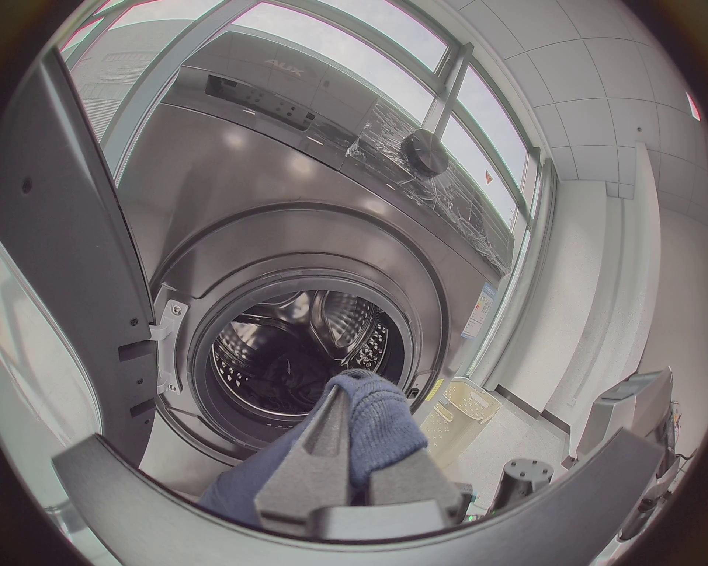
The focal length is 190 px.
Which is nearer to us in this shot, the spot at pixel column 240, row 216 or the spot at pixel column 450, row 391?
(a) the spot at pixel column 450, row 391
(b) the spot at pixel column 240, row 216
(b) the spot at pixel column 240, row 216

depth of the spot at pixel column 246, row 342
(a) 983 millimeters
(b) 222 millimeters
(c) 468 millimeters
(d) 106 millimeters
(c) 468 millimeters

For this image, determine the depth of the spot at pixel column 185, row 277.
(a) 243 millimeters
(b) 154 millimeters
(b) 154 millimeters

